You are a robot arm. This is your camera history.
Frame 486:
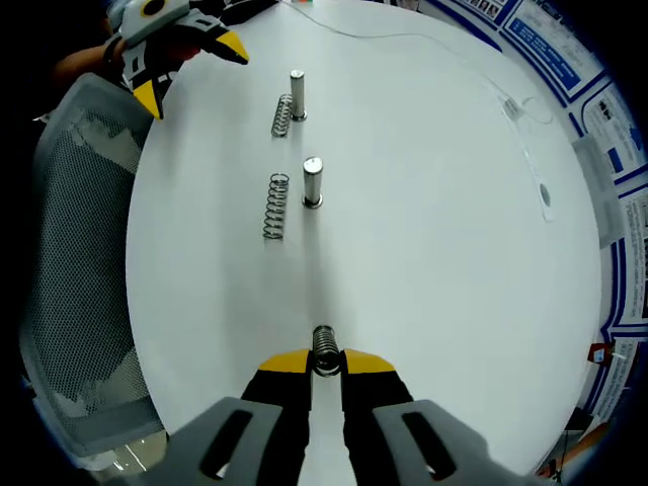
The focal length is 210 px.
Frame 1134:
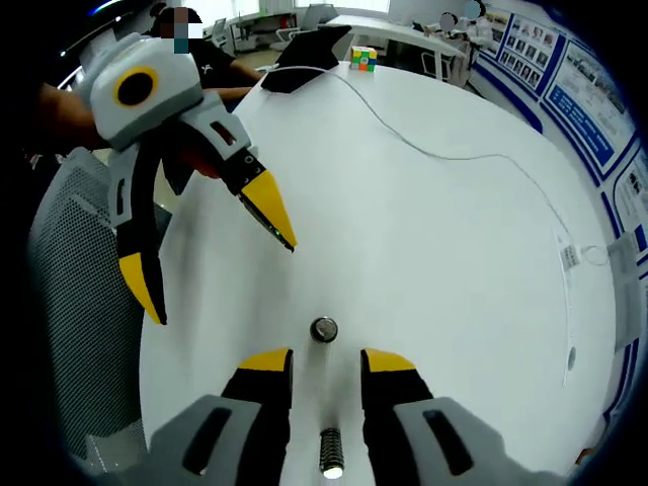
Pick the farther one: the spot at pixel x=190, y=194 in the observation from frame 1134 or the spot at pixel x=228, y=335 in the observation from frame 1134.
spot at pixel x=190, y=194 in the observation from frame 1134
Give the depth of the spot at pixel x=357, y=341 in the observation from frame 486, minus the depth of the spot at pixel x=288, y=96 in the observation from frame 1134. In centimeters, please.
-14.3
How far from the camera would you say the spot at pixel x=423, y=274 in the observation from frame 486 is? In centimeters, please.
16.9
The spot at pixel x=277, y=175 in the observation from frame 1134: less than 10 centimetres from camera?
Nope
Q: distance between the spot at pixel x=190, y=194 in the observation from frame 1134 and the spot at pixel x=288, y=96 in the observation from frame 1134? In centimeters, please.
24.0
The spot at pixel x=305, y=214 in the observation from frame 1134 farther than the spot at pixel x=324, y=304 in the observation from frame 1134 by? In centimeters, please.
3.2
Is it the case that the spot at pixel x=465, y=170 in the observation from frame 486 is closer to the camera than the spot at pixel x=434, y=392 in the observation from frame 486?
Nope
